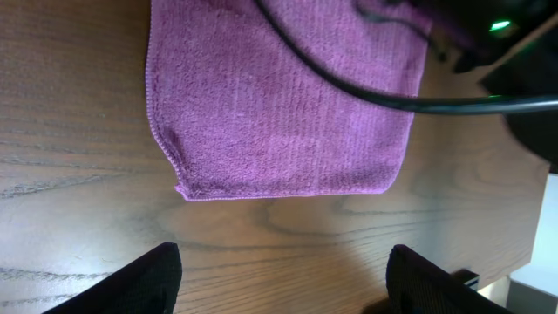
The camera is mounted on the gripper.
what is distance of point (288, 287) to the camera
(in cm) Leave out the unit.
29.7
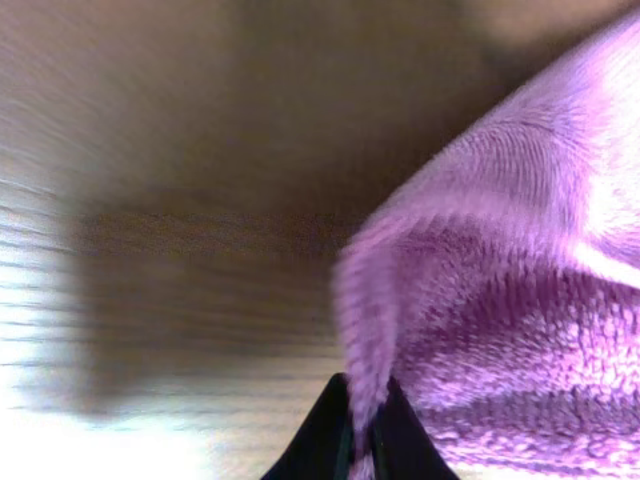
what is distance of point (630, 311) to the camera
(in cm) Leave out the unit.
13.2
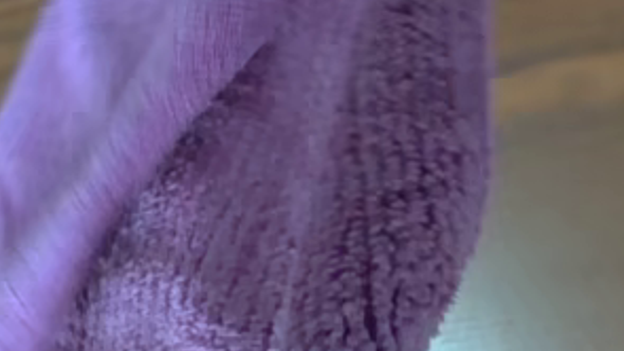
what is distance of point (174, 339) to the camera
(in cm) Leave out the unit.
22.8
